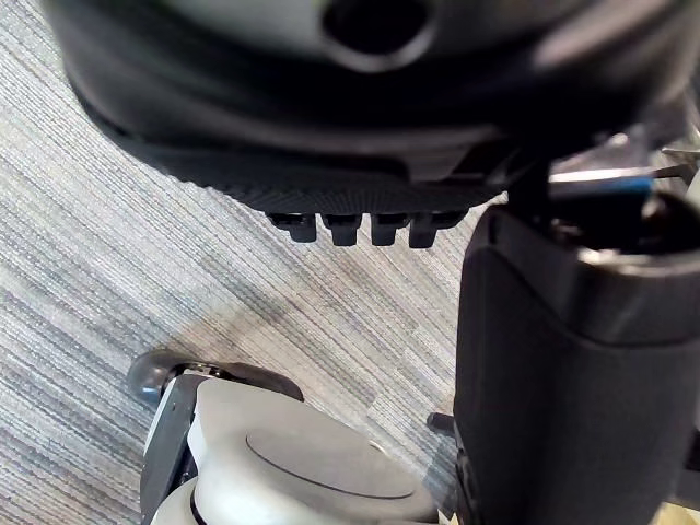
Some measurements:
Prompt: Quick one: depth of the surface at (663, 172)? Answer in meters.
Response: 0.870m

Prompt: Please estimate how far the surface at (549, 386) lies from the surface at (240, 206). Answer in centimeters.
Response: 43.3cm

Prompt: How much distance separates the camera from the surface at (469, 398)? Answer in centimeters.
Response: 7.5cm

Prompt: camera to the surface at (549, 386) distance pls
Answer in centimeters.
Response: 5.5cm

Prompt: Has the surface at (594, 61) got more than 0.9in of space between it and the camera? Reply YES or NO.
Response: YES

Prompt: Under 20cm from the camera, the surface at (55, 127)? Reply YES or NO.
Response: NO

